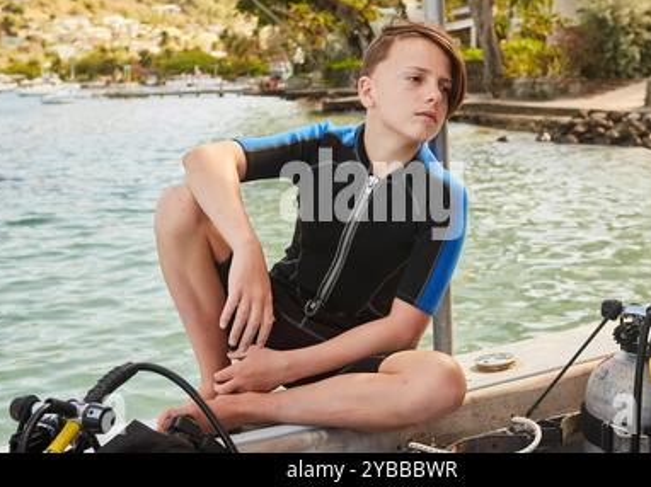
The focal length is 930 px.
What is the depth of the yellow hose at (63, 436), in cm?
111.8
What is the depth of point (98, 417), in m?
1.140
